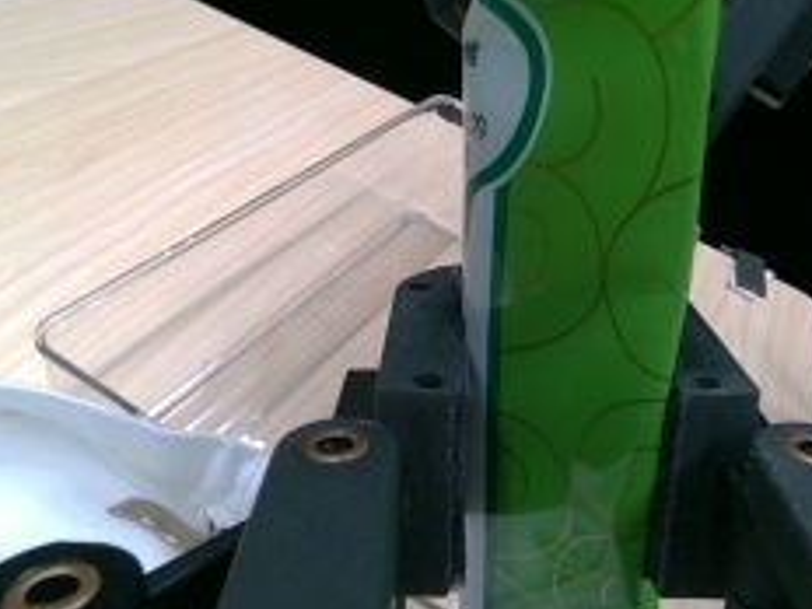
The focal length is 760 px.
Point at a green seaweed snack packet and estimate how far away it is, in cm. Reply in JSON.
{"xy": [593, 12], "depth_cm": 6.7}
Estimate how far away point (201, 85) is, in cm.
49.4
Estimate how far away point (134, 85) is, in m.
0.473
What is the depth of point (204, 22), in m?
0.558
